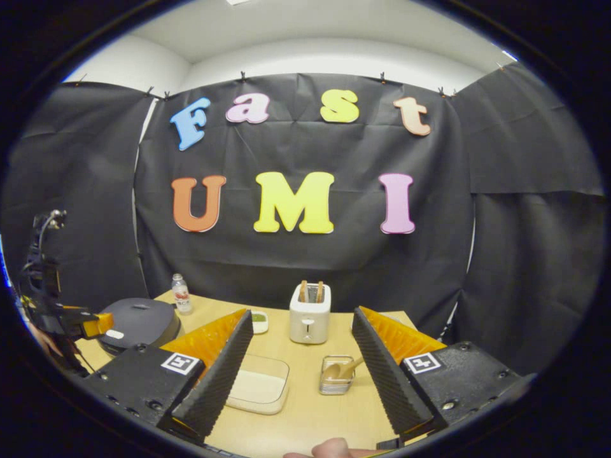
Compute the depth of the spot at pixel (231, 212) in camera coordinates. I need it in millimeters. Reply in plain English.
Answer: The spot at pixel (231, 212) lies at roughly 915 millimeters from the camera.
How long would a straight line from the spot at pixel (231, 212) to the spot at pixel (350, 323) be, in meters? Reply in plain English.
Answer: The 3D distance between the spot at pixel (231, 212) and the spot at pixel (350, 323) comes to 0.753 meters.
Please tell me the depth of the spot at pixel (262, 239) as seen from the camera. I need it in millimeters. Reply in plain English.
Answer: From where the picture was taken, the spot at pixel (262, 239) is about 917 millimeters away.
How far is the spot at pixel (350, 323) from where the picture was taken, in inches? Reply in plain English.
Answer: The spot at pixel (350, 323) lies at roughly 27.1 inches from the camera.
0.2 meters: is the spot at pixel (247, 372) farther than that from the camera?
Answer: yep
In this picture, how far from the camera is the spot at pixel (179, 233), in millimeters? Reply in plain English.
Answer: In this image, the depth of the spot at pixel (179, 233) is roughly 909 millimeters.
